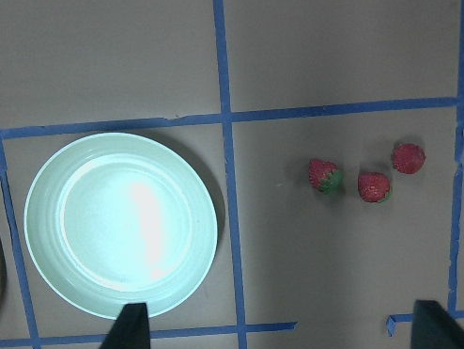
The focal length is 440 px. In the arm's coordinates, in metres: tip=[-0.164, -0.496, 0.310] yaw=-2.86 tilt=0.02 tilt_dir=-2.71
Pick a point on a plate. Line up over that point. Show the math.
Plate: pixel (120, 223)
Going straight down, the gripper lands at: (259, 183)
Offset right in the picture ≈ -0.149 m
Offset up in the picture ≈ -0.039 m
Picture right, in the arm's axes = (cos(yaw), sin(yaw)) = (cos(-2.86), sin(-2.86)) = (-0.961, -0.278)
Picture up, in the arm's axes = (-sin(yaw), cos(yaw)) = (0.278, -0.961)
Move = offset right * picture right + offset up * picture up = -0.149 * (-0.961, -0.278) + (-0.039) * (0.278, -0.961) = (0.132, 0.079) m
Goal = tip + move = (-0.164, -0.496) + (0.132, 0.079) = (-0.032, -0.417) m
Distance to move = sqrt(0.132^2 + 0.079^2) = 0.154 m
Lined up to begin with (within 0.02 m)? 0.154 >= 0.02, so no
